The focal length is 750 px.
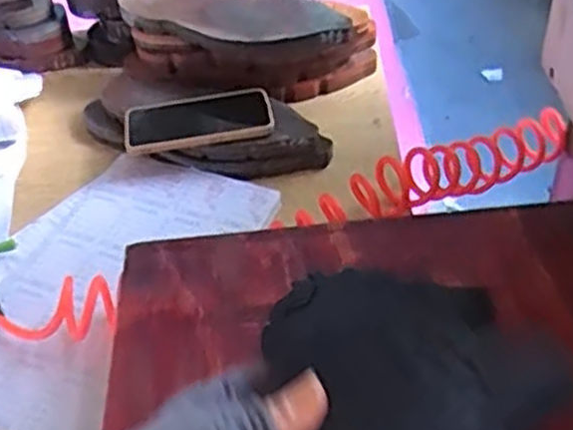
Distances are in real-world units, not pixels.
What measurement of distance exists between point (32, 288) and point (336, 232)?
0.313 meters

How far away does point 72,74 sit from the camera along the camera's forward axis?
1.039 meters

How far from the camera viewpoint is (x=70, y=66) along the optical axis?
40.92 inches

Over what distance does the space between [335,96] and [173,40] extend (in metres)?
0.213

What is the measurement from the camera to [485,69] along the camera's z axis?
235.2 cm

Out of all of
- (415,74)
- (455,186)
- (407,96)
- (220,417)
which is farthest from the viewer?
(415,74)

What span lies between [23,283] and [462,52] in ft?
6.465

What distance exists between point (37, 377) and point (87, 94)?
1.483 feet

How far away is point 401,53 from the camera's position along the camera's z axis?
241.5cm

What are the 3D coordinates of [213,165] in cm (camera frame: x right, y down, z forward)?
(-8.1, -5.5, 82.9)

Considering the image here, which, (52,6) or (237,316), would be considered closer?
(237,316)

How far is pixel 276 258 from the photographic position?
0.623m

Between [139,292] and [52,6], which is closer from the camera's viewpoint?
[139,292]

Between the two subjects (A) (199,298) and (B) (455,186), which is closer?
(A) (199,298)

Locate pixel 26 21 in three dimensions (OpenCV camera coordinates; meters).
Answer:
(-0.349, -0.260, 0.990)

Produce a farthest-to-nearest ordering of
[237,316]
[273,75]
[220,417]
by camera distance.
[273,75] → [237,316] → [220,417]

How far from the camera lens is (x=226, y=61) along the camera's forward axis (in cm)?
90.6

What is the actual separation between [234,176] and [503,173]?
0.309 meters

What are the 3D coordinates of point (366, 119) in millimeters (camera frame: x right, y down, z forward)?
(96, -115, 916)

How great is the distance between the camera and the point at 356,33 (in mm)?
895

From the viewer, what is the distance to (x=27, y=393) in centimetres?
62.5

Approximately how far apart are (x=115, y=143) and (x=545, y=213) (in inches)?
19.56

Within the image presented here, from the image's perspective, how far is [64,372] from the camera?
634 millimetres
